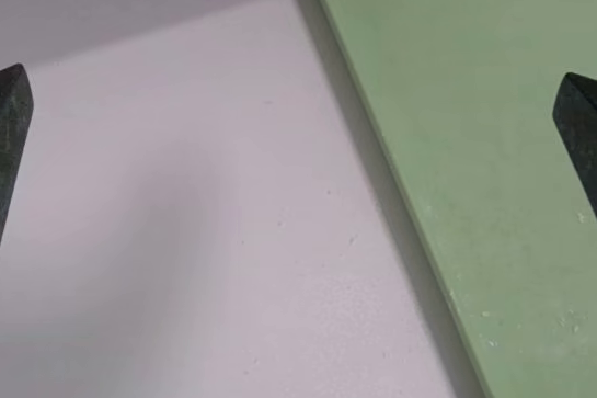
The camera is 256 mm above the table.
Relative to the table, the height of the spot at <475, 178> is 0 mm.
